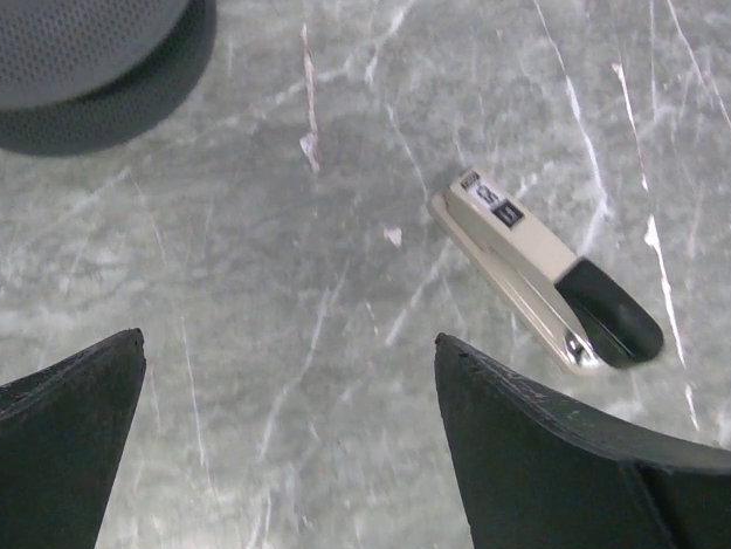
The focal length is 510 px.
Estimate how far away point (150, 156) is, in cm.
32.4
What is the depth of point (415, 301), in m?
0.321
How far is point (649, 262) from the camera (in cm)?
33.6
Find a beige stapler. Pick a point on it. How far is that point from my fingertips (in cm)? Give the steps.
Where the fingertips would meet: at (286, 343), depth: about 14.9 cm
Beige stapler: at (599, 334), depth: about 27.3 cm
Forward = object depth - fingertip depth = 27.3 - 14.9 = 12.4 cm
Right of the fingertips: about 16.5 cm
Down from the fingertips: about 1.0 cm
Straight-line distance = sqrt(forward^2 + right^2 + down^2) = sqrt(12.4^2 + 16.5^2 + 1.0^2) = 20.7 cm
